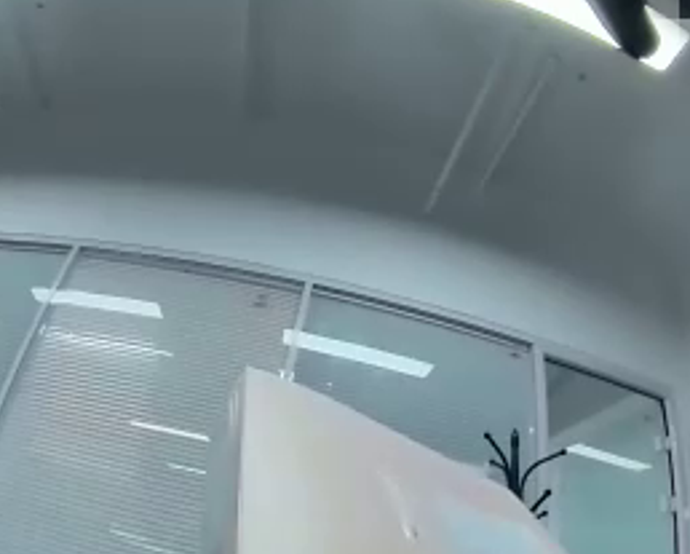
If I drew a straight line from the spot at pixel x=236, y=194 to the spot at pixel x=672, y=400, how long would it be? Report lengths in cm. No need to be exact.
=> Roughly 244 centimetres.
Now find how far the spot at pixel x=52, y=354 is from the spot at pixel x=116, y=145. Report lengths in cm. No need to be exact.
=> Roughly 132 centimetres.
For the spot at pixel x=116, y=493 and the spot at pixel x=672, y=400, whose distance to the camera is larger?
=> The spot at pixel x=672, y=400.
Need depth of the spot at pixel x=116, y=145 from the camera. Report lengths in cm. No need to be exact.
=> Roughly 216 centimetres.
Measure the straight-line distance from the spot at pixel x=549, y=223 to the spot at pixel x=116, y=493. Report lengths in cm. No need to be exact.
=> Roughly 252 centimetres.
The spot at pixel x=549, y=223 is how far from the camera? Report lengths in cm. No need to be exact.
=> Roughly 232 centimetres.
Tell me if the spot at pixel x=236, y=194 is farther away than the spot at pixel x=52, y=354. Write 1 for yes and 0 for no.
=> 1
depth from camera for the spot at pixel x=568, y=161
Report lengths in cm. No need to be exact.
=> Roughly 229 centimetres.
